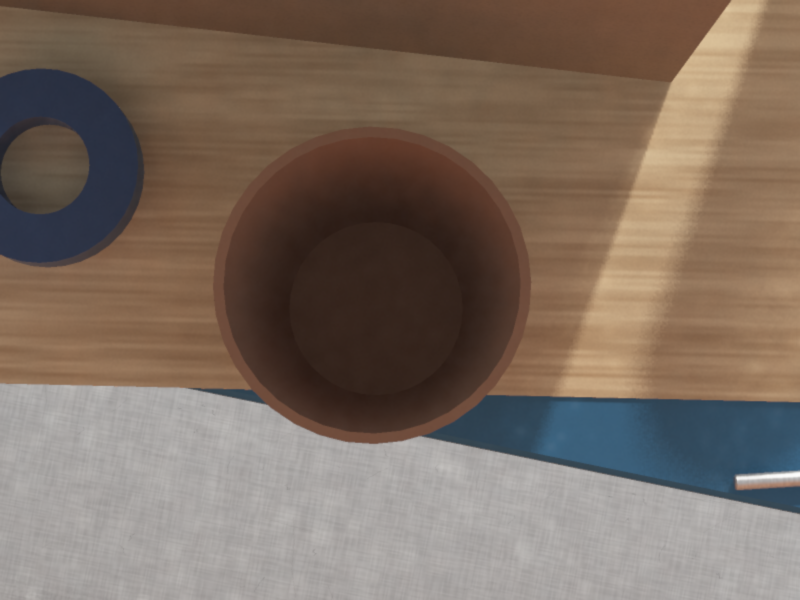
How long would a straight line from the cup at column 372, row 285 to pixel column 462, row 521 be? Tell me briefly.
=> Best guess: 72.2 centimetres.
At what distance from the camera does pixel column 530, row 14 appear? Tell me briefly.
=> That's 70.1 centimetres.
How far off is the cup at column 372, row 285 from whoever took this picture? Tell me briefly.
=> The camera is 78.3 centimetres from the cup at column 372, row 285.
